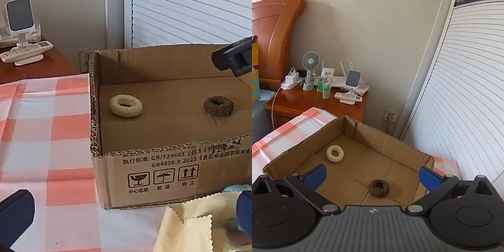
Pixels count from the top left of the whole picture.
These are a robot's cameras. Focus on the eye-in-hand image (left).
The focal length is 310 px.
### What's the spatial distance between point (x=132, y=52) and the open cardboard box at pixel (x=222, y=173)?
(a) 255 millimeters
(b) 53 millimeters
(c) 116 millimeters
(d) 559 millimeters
(a) 255 millimeters

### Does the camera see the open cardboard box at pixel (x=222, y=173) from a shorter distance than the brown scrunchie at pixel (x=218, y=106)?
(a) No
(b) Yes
(b) Yes

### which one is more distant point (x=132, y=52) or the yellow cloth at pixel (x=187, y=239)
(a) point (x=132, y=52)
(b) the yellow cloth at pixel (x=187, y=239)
(a) point (x=132, y=52)

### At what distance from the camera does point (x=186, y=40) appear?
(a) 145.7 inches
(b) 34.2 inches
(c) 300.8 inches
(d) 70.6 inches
(b) 34.2 inches

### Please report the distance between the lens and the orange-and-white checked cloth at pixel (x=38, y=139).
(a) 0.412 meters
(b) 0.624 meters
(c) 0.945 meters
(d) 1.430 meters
(a) 0.412 meters

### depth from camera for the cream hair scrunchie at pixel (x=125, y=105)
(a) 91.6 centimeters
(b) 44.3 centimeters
(b) 44.3 centimeters

